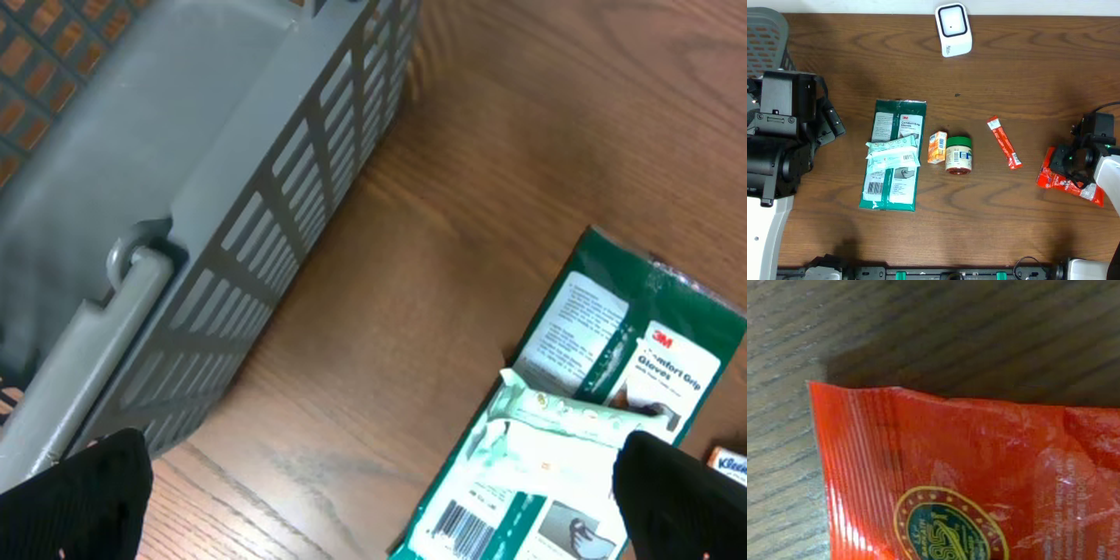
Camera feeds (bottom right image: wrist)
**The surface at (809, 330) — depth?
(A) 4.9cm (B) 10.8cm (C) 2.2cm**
B

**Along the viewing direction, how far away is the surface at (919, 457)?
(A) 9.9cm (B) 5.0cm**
A

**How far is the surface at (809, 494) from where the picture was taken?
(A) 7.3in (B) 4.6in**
B

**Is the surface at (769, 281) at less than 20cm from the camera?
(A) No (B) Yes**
B

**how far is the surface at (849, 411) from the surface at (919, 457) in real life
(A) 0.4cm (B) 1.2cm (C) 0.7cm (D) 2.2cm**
D

